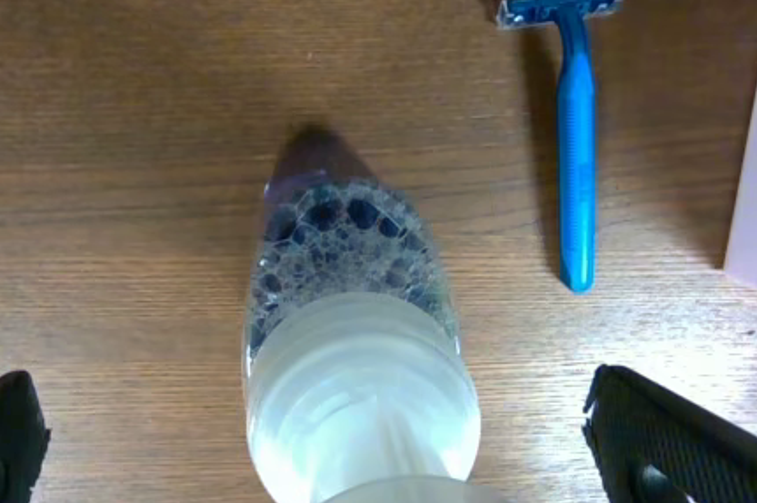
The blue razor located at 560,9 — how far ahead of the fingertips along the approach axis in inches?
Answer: Roughly 5.5in.
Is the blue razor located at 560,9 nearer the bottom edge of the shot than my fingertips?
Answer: No.
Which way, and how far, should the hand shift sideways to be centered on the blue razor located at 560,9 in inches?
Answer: Right by 3.3in.
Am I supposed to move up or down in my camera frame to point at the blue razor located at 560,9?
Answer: Up.
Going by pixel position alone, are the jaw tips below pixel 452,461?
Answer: No.
